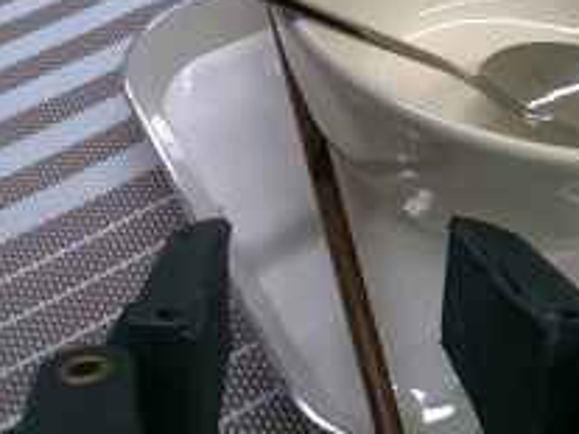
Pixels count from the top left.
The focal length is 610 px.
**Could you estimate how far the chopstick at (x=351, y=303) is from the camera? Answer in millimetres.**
129 millimetres

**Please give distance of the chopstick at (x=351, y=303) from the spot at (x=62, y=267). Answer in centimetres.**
8.1 centimetres

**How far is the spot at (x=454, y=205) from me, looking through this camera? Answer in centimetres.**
11.4 centimetres

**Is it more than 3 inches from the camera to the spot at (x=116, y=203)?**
yes

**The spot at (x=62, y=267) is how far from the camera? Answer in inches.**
6.4 inches

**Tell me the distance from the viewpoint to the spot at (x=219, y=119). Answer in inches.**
7.3 inches

